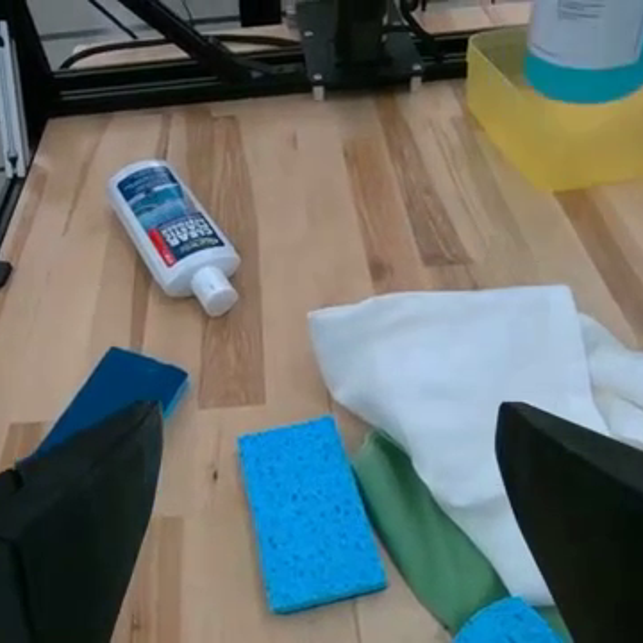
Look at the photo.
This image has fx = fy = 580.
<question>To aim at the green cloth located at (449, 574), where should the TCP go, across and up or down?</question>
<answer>Right: 8.2 cm / down: 18.0 cm.</answer>
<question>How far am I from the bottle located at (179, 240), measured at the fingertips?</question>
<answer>37.0 cm.</answer>
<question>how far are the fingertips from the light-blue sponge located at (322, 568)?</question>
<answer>22.8 cm.</answer>
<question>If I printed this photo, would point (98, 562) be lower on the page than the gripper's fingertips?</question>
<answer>Yes.</answer>
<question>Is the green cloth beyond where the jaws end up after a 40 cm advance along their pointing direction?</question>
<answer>No.</answer>
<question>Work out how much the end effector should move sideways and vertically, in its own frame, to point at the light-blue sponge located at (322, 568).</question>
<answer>Right: 1.3 cm / down: 17.4 cm.</answer>
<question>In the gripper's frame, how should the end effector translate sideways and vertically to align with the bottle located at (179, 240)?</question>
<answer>Left: 8.9 cm / down: 4.3 cm.</answer>
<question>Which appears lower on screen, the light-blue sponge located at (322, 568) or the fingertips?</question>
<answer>The light-blue sponge located at (322, 568).</answer>
